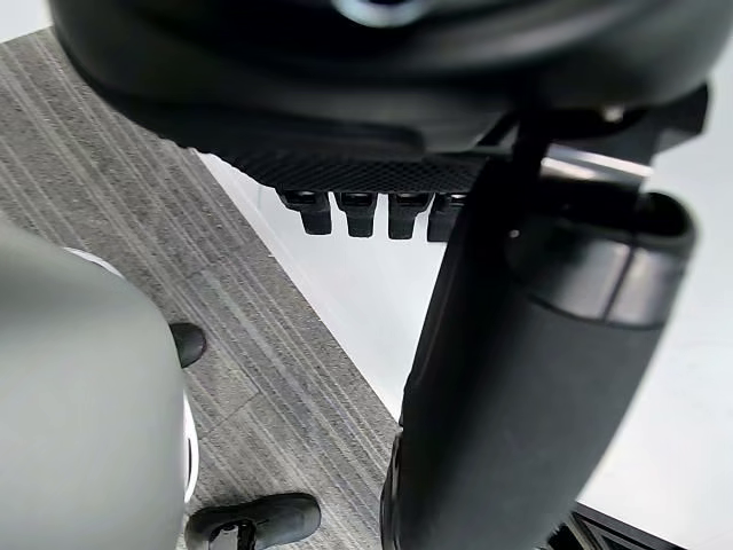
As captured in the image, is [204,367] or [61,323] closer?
[61,323]

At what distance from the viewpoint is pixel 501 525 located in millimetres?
54

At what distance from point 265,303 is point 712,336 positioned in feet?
1.80

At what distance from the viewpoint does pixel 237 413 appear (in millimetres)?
538

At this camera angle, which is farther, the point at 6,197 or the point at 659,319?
the point at 6,197

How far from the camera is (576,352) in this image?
4.1 centimetres

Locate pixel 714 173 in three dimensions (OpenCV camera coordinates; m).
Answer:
(0.106, -0.038, 0.109)

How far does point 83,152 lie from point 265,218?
0.974 ft

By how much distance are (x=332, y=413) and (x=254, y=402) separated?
5.09 inches

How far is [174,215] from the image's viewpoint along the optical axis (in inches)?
21.33

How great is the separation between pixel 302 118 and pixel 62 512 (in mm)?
154

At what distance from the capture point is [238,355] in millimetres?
549

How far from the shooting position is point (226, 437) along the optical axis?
1.733 ft

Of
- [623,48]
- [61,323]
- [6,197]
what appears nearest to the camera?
[623,48]

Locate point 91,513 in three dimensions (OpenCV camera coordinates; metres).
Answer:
(-0.106, 0.081, 0.123)

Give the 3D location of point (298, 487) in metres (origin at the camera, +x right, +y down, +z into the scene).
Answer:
(-0.136, 0.315, 0.555)

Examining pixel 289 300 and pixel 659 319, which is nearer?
pixel 659 319

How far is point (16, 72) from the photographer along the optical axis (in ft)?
1.58

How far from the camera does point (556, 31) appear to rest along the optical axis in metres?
0.04

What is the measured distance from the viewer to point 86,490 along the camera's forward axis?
0.406 ft

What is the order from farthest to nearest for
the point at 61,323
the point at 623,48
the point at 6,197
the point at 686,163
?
the point at 6,197
the point at 61,323
the point at 686,163
the point at 623,48

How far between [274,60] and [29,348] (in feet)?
0.51

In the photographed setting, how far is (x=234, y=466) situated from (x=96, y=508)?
0.46 metres
